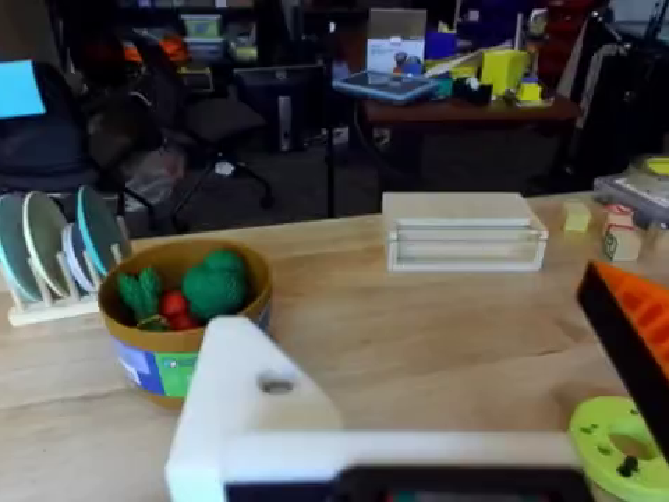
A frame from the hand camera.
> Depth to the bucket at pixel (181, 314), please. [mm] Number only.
441
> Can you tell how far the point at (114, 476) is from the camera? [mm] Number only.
376
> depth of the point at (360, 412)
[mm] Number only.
426
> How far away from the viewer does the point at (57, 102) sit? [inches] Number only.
70
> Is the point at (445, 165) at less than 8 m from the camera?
Yes.
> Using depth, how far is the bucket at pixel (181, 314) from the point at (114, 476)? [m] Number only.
0.13
